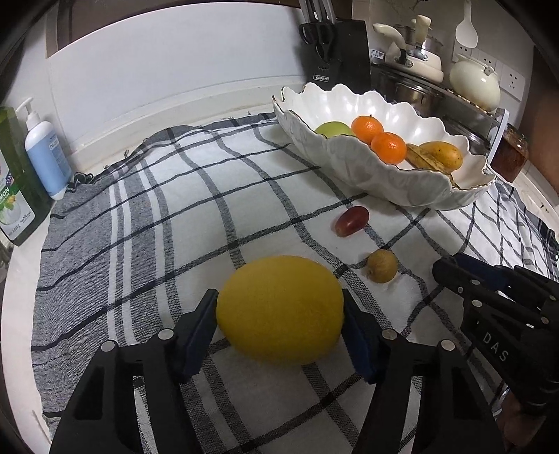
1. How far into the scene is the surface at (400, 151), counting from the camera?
about 8.3in
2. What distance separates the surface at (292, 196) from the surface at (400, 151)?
about 5.8in
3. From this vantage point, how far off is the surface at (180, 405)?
about 1.7in
